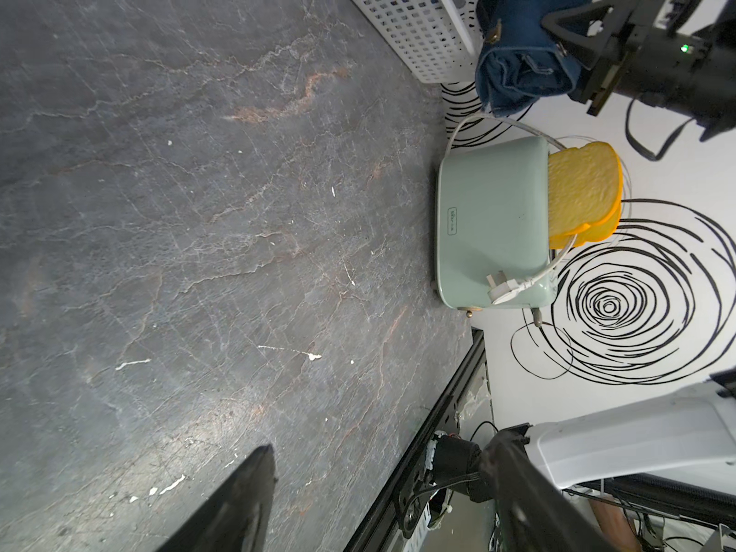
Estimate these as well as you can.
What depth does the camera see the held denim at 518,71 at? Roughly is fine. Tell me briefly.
36 cm from the camera.
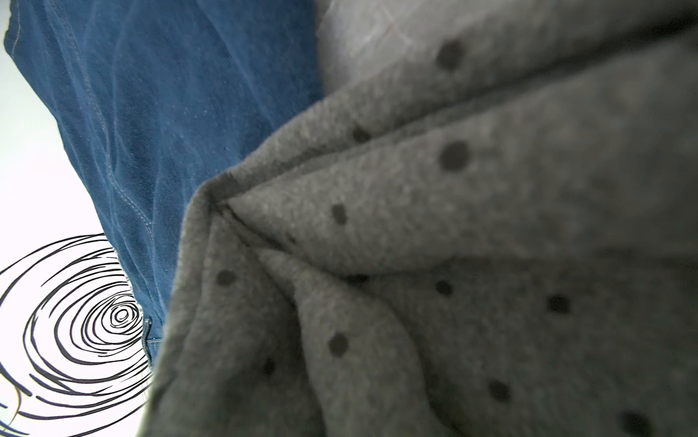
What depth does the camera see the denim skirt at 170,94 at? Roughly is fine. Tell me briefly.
10 cm from the camera.
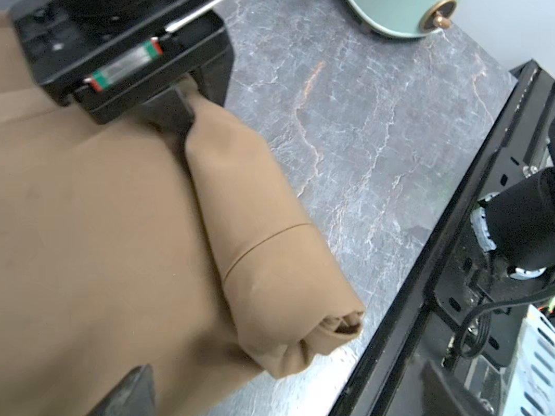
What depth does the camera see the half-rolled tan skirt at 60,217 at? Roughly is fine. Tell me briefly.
18 cm from the camera.
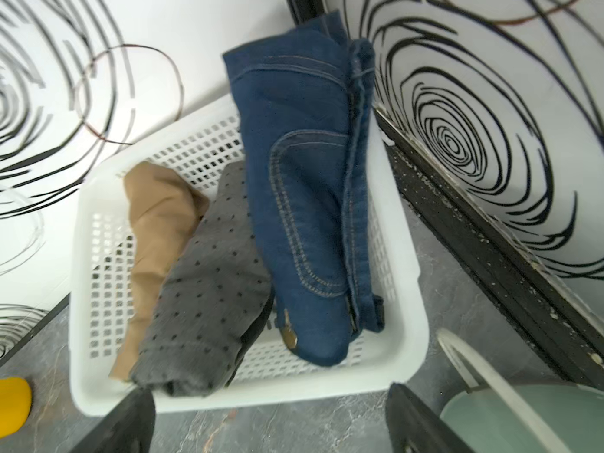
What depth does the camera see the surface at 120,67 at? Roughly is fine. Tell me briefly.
29 cm from the camera.
